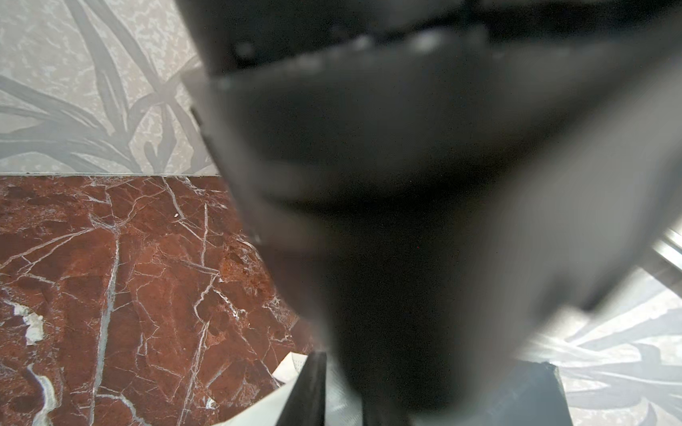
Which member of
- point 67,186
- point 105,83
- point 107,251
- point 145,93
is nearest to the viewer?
point 107,251

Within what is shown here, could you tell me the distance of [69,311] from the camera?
290 mm

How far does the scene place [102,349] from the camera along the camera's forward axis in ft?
0.927

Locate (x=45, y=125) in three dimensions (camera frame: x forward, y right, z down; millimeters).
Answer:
(403, -442, -123)

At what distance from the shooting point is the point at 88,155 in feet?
1.521

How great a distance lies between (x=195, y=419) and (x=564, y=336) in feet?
1.769

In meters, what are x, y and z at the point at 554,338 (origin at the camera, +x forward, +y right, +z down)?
(0.448, 0.353, 0.193)

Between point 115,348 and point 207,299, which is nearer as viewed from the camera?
point 115,348

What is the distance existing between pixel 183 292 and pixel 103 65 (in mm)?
339

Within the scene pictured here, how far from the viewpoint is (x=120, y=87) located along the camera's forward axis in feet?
1.422

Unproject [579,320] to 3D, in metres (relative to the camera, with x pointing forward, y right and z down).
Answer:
(0.428, 0.378, 0.158)

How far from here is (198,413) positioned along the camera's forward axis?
288mm

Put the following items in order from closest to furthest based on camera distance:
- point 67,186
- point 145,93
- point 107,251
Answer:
point 107,251, point 67,186, point 145,93

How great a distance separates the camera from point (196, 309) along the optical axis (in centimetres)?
36.3

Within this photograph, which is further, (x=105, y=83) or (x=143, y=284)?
(x=105, y=83)

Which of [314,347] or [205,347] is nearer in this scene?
[205,347]

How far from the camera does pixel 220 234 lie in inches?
18.83

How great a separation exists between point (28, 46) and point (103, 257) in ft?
0.884

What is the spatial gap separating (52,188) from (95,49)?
7.61 inches

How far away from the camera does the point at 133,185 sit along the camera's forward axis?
0.452 m

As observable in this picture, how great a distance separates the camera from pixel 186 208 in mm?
478

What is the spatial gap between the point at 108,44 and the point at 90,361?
395mm

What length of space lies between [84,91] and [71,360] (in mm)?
360
